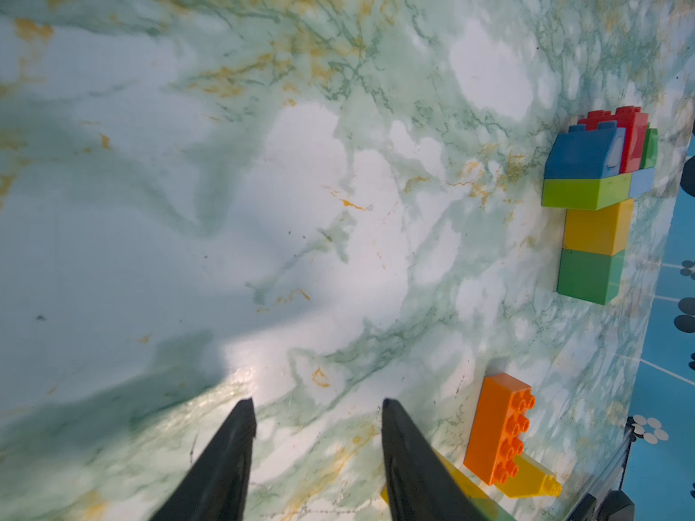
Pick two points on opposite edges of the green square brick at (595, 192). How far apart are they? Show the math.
Real size ≈ 6.5 cm
Edge pixels: (542, 196), (629, 190)
Apparent size = sqrt((629 - 542)^2 + (196 - 190)^2) = 87 px
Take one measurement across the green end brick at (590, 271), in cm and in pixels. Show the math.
Real size ≈ 3.7 cm
Edge pixels: (586, 300), (593, 253)
Apparent size = sqrt((593 - 586)^2 + (300 - 253)^2) = 48 px
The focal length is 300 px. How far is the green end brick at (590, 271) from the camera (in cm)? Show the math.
Distance = focal length * real size / apparent size = 300 * 3.7 / 48 = 23.1 cm
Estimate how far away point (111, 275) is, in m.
0.084
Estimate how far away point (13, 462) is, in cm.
7.9
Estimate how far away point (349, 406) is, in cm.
14.4
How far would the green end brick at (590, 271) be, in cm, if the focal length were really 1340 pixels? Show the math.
Distance = focal length * real size / apparent size = 1340 * 3.7 / 48 = 103.3 cm
